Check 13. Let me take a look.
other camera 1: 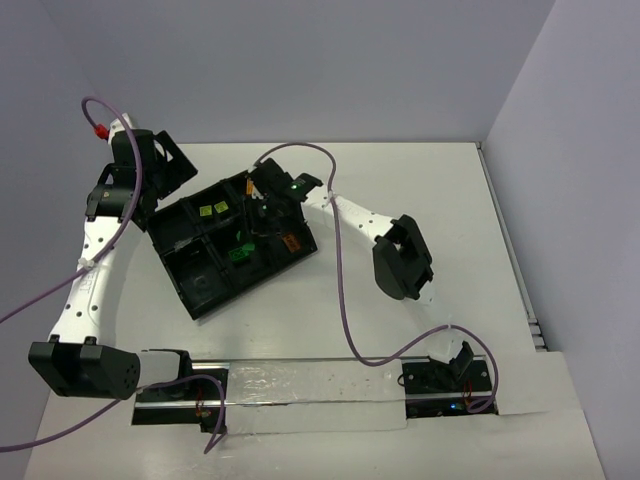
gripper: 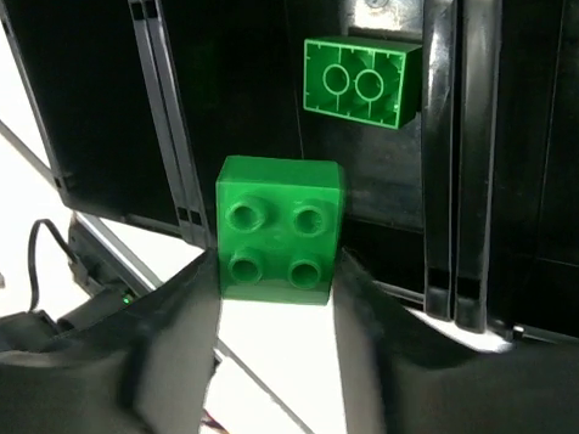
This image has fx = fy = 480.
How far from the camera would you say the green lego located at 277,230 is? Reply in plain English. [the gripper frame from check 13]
I'd estimate 12.9 centimeters.
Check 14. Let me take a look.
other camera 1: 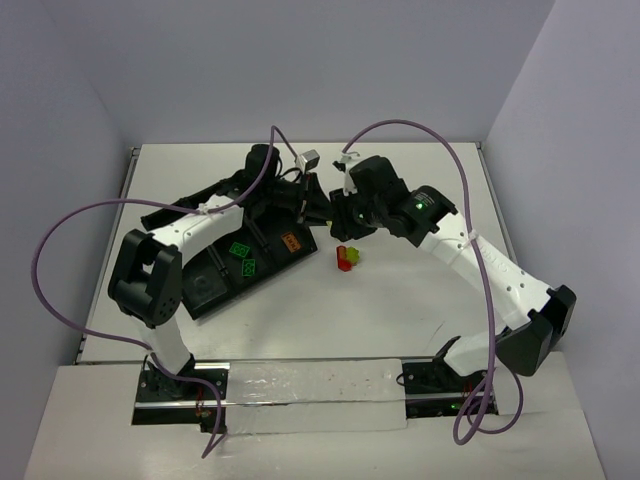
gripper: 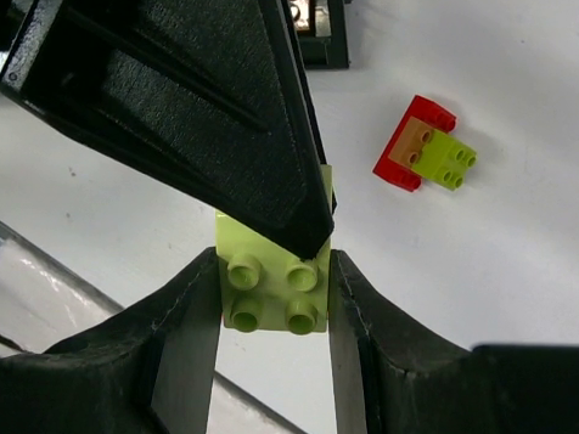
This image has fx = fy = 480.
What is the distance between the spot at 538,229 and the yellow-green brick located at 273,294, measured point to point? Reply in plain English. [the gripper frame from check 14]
28.5 centimeters
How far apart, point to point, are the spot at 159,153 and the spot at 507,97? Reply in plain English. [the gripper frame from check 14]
That's roughly 30.1 centimeters.
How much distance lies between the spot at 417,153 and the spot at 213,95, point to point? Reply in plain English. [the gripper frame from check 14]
Estimated: 22.9 centimeters.
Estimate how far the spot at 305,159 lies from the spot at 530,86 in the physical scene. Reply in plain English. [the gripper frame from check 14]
~28.7 centimeters
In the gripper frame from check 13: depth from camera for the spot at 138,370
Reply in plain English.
About 7.3 centimeters.
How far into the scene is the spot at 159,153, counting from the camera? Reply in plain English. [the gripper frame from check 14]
Maybe 11.8 centimeters.
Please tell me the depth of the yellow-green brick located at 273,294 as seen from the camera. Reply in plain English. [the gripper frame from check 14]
13.8 centimeters or so.
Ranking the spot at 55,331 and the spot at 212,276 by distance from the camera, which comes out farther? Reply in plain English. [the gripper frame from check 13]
The spot at 55,331, by depth.
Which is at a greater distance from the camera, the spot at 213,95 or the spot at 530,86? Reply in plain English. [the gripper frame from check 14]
It would be the spot at 530,86.
